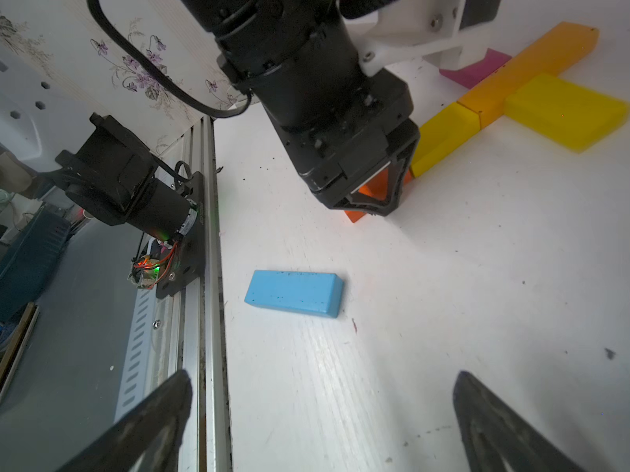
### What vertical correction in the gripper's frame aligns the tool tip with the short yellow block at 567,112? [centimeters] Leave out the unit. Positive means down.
-7.8

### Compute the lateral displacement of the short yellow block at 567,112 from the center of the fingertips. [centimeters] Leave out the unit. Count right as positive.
+15.9

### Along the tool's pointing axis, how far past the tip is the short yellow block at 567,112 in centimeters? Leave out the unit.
12.2

